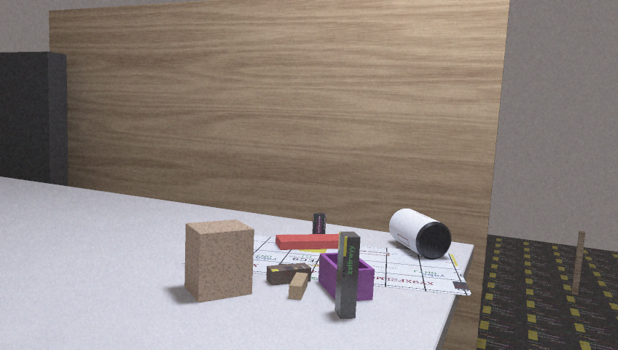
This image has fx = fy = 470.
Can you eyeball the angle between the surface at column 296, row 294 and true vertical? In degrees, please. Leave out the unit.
1
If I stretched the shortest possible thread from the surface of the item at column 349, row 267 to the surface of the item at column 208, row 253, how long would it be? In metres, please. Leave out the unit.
0.11
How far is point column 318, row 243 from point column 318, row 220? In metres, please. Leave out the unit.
0.06
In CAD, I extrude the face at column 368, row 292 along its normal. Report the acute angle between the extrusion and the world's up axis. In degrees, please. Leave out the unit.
90
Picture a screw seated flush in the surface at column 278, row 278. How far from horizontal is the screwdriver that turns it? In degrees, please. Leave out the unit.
0
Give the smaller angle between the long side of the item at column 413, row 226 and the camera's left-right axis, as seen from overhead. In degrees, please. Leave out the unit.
77
